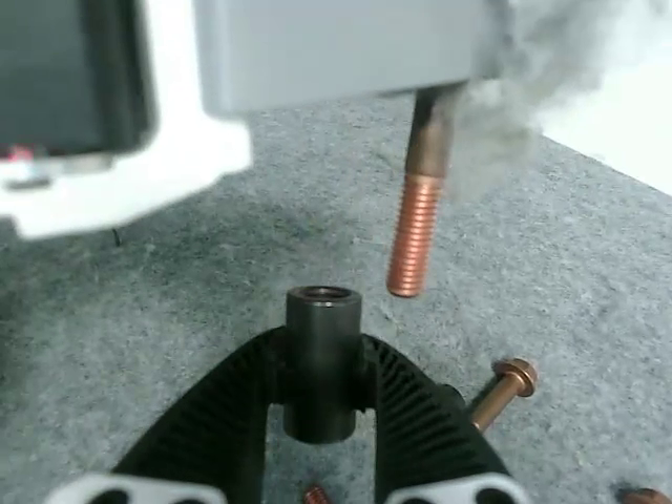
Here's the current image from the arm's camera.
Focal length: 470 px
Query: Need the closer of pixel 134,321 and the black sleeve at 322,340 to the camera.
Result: the black sleeve at 322,340
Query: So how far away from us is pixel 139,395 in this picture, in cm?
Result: about 20.3 cm
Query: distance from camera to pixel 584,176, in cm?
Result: about 39.5 cm
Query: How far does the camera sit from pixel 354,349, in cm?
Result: about 11.5 cm
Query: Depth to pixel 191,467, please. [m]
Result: about 0.079 m
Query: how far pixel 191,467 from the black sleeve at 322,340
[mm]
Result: about 40 mm
